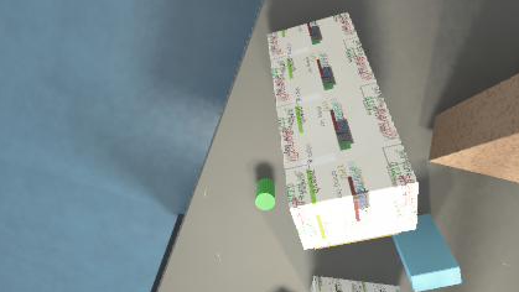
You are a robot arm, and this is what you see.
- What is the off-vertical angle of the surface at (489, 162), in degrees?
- 38°.
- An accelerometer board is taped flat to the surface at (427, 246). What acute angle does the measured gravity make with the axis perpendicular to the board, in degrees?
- 90°.
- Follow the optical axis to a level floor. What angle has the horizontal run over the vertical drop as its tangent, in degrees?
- 26°.
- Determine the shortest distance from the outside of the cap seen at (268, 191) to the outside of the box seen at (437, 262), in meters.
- 0.14 m.
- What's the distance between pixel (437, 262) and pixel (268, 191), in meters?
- 0.18 m.
